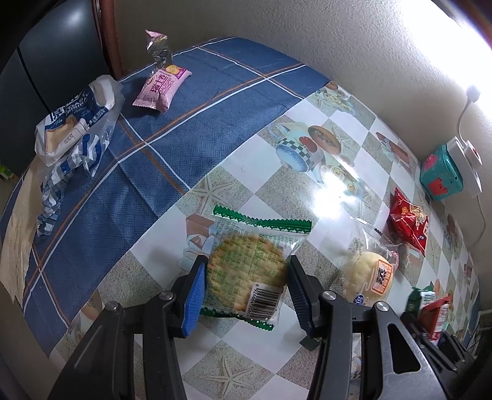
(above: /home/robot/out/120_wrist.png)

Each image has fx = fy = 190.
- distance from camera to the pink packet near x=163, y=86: 18.3 cm.
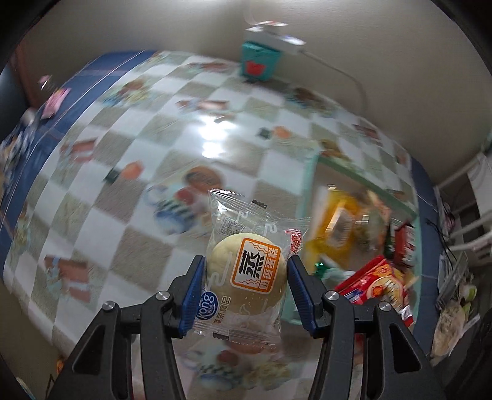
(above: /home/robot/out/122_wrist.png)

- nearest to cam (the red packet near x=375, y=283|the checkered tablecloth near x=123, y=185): The red packet.
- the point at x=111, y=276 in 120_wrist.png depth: 13.6 cm.
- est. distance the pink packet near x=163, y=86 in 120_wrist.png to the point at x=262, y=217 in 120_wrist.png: 20.2 cm.
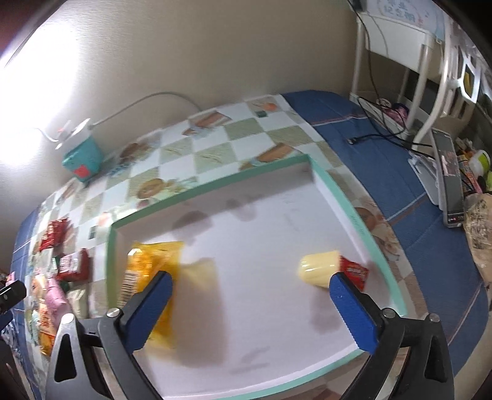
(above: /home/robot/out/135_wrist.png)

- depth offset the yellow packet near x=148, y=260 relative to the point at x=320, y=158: -10.3 cm.
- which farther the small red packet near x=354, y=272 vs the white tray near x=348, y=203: The white tray.
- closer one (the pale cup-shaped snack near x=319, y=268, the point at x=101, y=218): The pale cup-shaped snack near x=319, y=268.
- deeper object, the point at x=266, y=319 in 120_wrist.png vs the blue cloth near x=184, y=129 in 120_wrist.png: The blue cloth near x=184, y=129 in 120_wrist.png.
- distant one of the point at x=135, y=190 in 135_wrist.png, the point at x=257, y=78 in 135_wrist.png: The point at x=257, y=78 in 135_wrist.png.
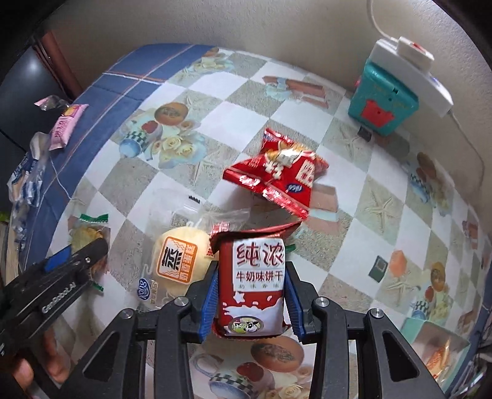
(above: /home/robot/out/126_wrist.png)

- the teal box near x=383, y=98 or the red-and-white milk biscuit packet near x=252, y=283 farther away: The teal box.
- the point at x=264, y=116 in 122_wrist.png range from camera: 30.7 cm.
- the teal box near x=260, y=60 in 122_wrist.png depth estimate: 30.2 cm.
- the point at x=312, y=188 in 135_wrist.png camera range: 23.8 cm.
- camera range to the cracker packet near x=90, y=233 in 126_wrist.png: 14.7 cm.
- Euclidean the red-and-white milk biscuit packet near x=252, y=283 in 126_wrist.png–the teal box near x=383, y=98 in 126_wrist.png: 23.8 cm.
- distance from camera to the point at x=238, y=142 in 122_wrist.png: 27.2 cm.
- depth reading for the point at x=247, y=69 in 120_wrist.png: 26.5 cm.
